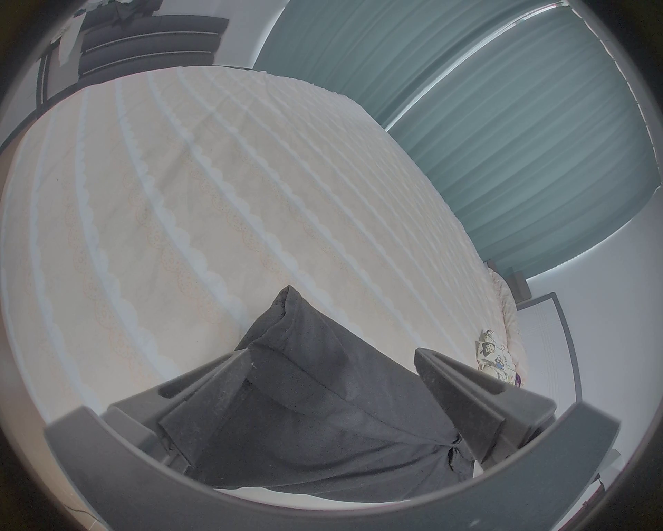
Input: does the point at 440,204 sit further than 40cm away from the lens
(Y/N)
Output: Y
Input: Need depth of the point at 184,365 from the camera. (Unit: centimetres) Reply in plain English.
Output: The camera is separated from the point at 184,365 by 10.5cm.
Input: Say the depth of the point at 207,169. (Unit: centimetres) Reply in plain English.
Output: The z-distance from the camera to the point at 207,169 is 18.2cm.
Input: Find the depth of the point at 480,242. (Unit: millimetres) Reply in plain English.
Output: In this image, the depth of the point at 480,242 is roughly 1269mm.
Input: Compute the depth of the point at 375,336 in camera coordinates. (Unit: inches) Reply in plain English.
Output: The estimated depth of the point at 375,336 from the camera is 9.0in.
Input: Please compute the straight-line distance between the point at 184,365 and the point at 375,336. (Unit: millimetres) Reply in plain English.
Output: The estimated distance from the point at 375,336 to the point at 184,365 is 215mm.
